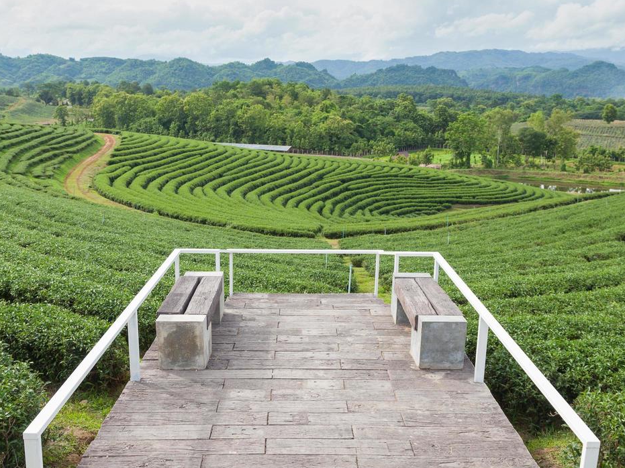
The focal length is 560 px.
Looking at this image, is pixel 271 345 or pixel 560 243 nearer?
pixel 271 345

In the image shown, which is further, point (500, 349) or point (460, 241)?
point (460, 241)

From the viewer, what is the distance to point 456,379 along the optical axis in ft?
19.2

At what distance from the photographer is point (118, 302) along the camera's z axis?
793cm

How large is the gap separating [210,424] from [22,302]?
4.60 meters

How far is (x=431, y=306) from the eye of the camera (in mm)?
6414

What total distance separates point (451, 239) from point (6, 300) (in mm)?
21741

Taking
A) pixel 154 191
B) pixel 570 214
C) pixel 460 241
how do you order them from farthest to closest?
pixel 154 191, pixel 570 214, pixel 460 241

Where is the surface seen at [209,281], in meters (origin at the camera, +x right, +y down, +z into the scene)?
(-1.32, 0.61, 7.21)

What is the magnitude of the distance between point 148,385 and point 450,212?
42.0 metres

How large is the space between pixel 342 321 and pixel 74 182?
1803 inches

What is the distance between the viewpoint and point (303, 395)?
18.0 ft

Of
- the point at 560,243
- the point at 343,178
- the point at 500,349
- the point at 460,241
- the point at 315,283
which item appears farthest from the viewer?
the point at 343,178

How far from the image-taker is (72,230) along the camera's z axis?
57.4 ft

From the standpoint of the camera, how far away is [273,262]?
61.2 feet

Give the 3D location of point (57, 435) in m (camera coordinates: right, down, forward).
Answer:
(-2.17, 1.72, 4.75)

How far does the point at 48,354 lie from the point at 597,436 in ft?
18.6

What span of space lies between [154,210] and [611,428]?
35.1 m

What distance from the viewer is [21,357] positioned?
6.41m

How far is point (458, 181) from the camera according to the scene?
61.9 meters

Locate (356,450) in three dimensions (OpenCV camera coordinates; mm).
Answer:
(357, 1772, 4548)

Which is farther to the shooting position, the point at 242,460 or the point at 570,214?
the point at 570,214

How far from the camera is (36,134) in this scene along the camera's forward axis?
62.2m
